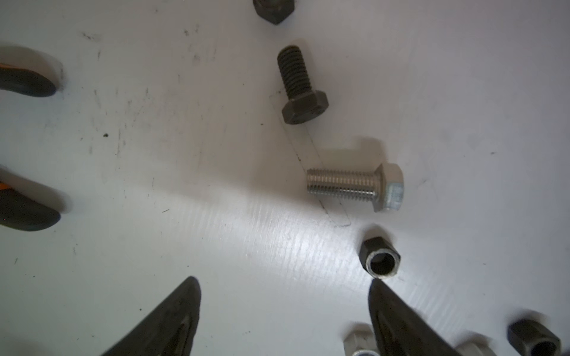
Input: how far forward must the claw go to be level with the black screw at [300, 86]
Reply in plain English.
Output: In the pointing direction, the distance still to close between the jaws and the black screw at [300, 86] is 48 mm.
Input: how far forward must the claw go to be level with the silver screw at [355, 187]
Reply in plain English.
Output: In the pointing direction, the distance still to close between the jaws and the silver screw at [355, 187] is 33 mm.
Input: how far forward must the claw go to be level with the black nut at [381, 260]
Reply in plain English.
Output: In the pointing direction, the distance still to close between the jaws and the black nut at [381, 260] is 29 mm.
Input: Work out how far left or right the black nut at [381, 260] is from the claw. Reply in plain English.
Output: The TCP must translate sideways to align with the black nut at [381, 260], by 63 mm to the right.
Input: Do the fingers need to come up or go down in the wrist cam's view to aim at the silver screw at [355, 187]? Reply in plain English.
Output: As shown by the wrist cam, the gripper reaches the silver screw at [355, 187] in aim by moving up.
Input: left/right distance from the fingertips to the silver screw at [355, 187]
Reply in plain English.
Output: The left/right displacement of the silver screw at [355, 187] relative to the tool tip is 40 mm to the right.
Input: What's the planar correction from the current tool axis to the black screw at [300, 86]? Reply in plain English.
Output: Aligning the claw with the black screw at [300, 86] in the gripper frame takes 10 mm to the right and 81 mm up.
